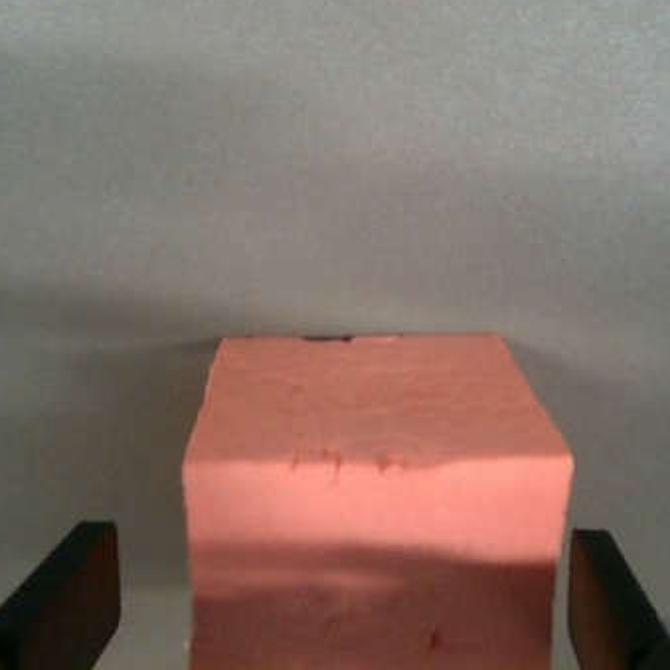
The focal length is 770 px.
Along the gripper's own axes, the orange block at [374, 544] is offset from the fingertips by 0.008m right, 0.027m up and 0.047m back.
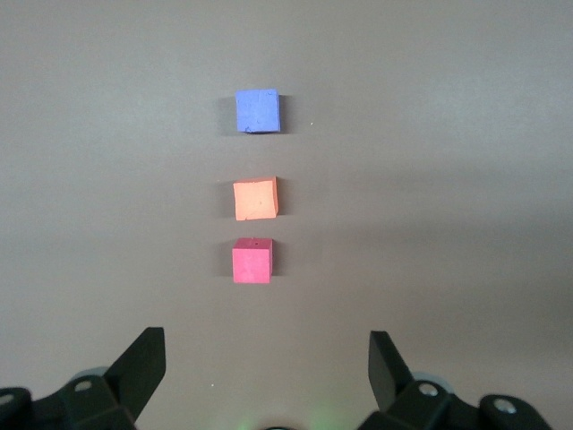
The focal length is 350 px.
Along the gripper's own axes, the purple-blue cube at [258, 111] is offset from the fingertips by 0.036m left, 0.189m up and 0.364m forward.
